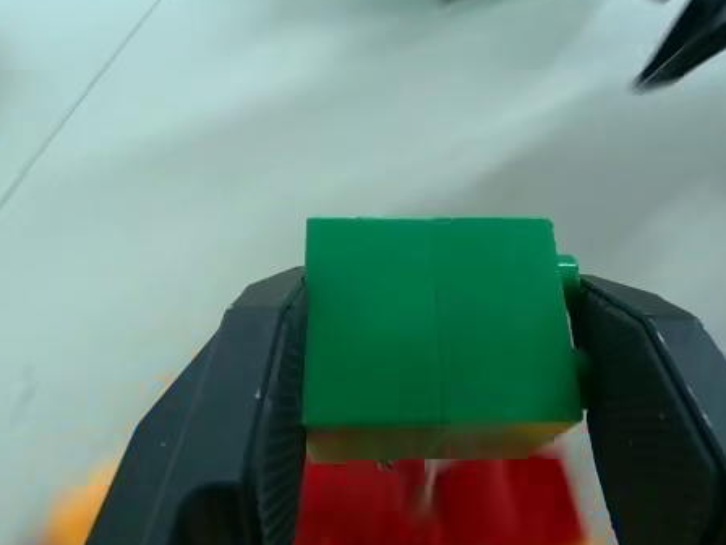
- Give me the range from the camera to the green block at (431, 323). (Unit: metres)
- 0.093 m
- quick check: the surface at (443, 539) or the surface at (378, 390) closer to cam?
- The surface at (378, 390)
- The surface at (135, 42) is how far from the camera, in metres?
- 0.445 m
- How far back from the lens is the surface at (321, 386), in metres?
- 0.089 m
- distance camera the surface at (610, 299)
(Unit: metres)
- 0.089 m
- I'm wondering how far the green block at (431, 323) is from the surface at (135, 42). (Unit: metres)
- 0.423 m
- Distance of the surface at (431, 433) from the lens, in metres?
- 0.091 m
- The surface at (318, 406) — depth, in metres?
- 0.088 m
